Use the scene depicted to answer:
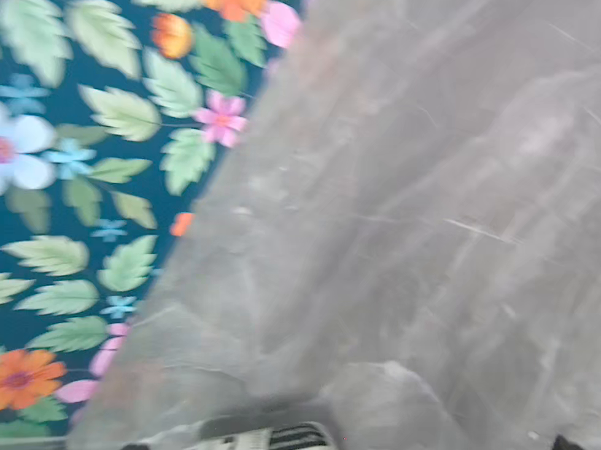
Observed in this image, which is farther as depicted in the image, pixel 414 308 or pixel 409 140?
pixel 409 140

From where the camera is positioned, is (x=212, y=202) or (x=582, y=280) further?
(x=212, y=202)

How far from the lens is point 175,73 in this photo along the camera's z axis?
0.475 metres

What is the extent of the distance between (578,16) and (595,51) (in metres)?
0.031

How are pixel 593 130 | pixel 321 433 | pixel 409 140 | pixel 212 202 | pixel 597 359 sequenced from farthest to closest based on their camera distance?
pixel 212 202
pixel 409 140
pixel 321 433
pixel 593 130
pixel 597 359

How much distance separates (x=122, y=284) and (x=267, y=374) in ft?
0.906

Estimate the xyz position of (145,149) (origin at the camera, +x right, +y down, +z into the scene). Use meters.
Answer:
(-0.168, -0.079, 0.495)

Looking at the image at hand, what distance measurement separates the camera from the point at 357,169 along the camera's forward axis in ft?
1.163

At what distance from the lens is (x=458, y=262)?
10.26 inches

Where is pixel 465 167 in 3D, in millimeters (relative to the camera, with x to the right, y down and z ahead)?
(117, -38, 278)

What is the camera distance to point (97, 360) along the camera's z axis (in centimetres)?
57.9

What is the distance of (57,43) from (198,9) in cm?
13.4

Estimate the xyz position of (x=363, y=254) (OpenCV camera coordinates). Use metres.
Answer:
(0.050, 0.022, 0.321)

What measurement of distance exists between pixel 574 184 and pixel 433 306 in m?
0.112

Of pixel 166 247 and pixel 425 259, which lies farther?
pixel 166 247

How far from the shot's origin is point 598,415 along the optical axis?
7.17 inches

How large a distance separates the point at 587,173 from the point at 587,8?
11.2 centimetres

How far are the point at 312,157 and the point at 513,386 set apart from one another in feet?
0.856

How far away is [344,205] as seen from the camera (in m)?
0.353

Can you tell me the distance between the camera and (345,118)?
386 mm

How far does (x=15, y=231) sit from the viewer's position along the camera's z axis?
0.473 meters

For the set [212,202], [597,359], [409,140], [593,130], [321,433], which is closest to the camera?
[597,359]

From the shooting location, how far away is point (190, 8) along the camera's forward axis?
17.91 inches
